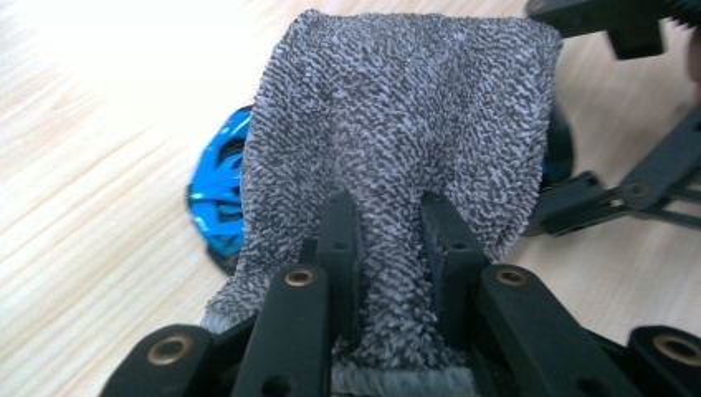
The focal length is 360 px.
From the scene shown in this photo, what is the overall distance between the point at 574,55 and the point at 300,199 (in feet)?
0.600

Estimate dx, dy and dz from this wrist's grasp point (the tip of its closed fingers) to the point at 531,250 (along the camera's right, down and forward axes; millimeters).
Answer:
(65, 14, 34)

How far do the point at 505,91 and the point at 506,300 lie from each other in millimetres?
64

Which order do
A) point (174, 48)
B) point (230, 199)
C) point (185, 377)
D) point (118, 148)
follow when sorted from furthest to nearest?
point (174, 48) → point (118, 148) → point (230, 199) → point (185, 377)

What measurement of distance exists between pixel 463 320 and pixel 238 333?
0.046 meters

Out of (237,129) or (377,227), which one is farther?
(237,129)

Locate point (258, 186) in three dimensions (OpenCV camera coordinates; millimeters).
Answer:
(-27, -4, 105)

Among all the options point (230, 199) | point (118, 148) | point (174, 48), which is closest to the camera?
point (230, 199)

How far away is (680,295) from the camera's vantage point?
13.8 cm

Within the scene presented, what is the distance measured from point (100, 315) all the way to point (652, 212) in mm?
200

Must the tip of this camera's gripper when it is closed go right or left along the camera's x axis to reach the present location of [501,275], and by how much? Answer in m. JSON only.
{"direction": "right", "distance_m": 0.020}

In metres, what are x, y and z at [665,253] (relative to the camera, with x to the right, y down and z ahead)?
(0.128, 0.022, 0.145)

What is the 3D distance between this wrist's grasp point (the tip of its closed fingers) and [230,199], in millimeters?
62

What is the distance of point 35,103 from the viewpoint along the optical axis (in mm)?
194

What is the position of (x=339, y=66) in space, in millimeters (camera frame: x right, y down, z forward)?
(-3, -40, 110)

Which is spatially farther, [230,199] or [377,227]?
[230,199]

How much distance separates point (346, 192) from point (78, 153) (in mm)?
158

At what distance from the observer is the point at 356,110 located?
0.102 metres

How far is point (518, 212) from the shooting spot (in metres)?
0.097

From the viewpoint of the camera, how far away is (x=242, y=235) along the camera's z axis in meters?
0.130

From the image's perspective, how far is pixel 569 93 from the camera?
0.184 m

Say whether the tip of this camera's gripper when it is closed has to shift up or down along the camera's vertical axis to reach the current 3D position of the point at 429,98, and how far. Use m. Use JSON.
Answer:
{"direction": "up", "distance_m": 0.035}

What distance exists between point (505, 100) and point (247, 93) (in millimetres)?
137

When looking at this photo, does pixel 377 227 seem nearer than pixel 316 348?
No

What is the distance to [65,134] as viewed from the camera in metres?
0.183

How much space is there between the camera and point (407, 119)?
0.320 ft

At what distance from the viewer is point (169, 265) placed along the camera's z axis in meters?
0.151
